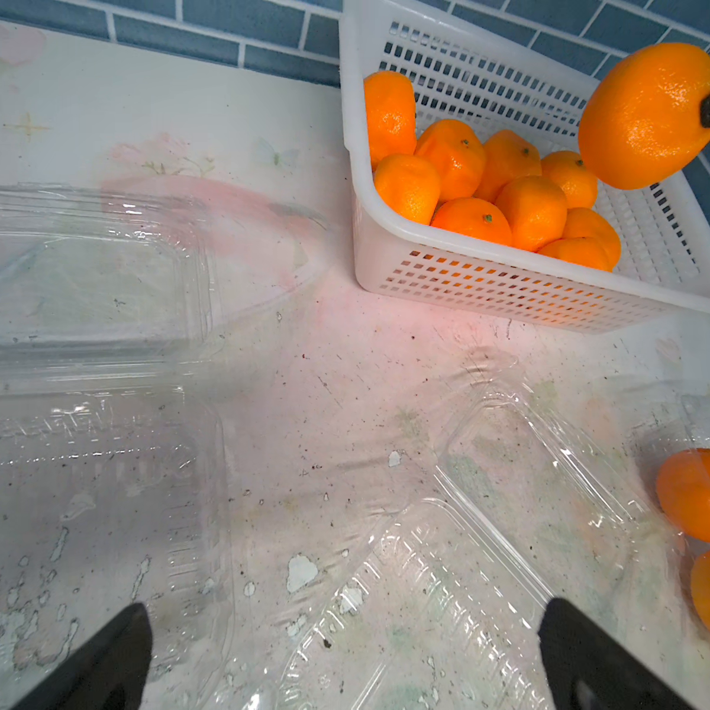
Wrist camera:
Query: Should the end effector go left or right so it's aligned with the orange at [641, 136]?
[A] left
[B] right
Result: B
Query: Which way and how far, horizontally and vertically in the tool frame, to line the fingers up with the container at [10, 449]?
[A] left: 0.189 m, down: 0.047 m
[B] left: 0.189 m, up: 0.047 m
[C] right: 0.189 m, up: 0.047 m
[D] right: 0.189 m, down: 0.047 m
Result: A
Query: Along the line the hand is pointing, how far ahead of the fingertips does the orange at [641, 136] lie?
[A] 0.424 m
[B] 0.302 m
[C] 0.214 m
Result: C
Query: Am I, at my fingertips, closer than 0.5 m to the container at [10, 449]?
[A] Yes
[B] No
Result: A
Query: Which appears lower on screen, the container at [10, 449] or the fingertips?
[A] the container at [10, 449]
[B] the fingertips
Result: B
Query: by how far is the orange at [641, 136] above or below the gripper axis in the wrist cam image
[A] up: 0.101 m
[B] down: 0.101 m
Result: A
